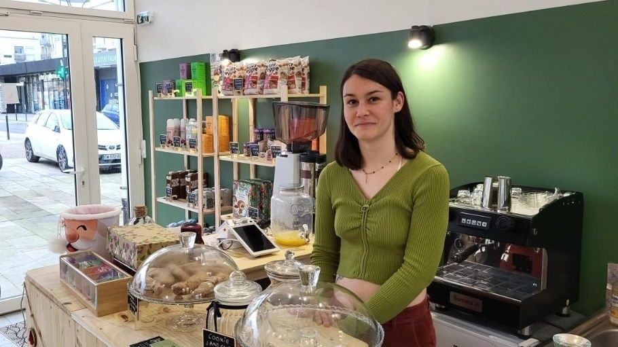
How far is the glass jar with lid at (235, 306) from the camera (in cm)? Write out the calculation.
Edge pixels: (244, 273), (209, 330)
Real size: about 18.1 cm
Size in pixels = sqrt((244 - 209)^2 + (330 - 273)^2) = 67 px
Focal length: about 520 px
Distance = focal length * real size / size in pixels = 520 * 18.1 / 67 = 140.5 cm
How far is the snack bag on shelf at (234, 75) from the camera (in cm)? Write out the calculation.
Edge pixels: (234, 62), (231, 95)
Real size: about 22.7 cm
Size in pixels = sqrt((234 - 231)^2 + (95 - 62)^2) = 33 px
Distance = focal length * real size / size in pixels = 520 * 22.7 / 33 = 357.7 cm
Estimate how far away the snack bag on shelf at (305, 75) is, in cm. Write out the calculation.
Edge pixels: (305, 56), (306, 93)
Real size: about 23.3 cm
Size in pixels = sqrt((306 - 305)^2 + (93 - 56)^2) = 37 px
Distance = focal length * real size / size in pixels = 520 * 23.3 / 37 = 327.5 cm
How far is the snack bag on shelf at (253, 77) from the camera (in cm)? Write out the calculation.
Edge pixels: (257, 60), (252, 95)
Real size: about 22.9 cm
Size in pixels = sqrt((257 - 252)^2 + (95 - 60)^2) = 35 px
Distance = focal length * real size / size in pixels = 520 * 22.9 / 35 = 340.2 cm
